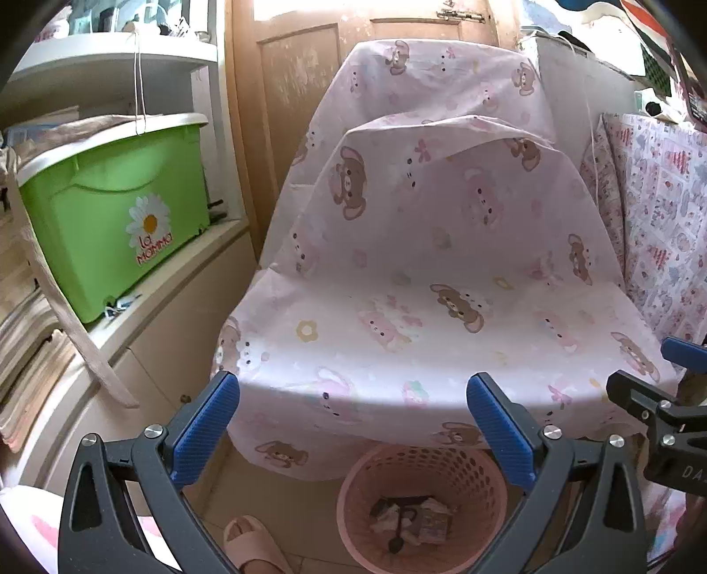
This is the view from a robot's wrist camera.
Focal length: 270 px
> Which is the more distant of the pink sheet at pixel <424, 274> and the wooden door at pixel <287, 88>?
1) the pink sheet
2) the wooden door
2) the wooden door
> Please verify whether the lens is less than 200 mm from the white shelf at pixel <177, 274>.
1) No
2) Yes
1) No
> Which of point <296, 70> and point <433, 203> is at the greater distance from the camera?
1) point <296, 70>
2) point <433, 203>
1) point <296, 70>
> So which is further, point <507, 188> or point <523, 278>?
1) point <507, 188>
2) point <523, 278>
2) point <523, 278>
